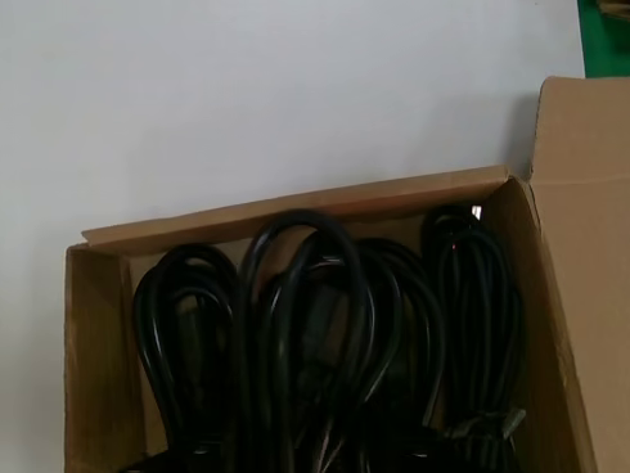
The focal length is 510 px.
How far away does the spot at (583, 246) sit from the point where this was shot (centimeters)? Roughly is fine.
23
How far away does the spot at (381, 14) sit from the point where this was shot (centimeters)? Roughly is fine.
27
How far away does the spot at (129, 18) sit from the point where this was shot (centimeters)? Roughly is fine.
27
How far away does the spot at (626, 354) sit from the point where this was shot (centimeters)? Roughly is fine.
23
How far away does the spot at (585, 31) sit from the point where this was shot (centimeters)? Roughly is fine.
28
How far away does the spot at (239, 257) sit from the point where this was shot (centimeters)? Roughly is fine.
24
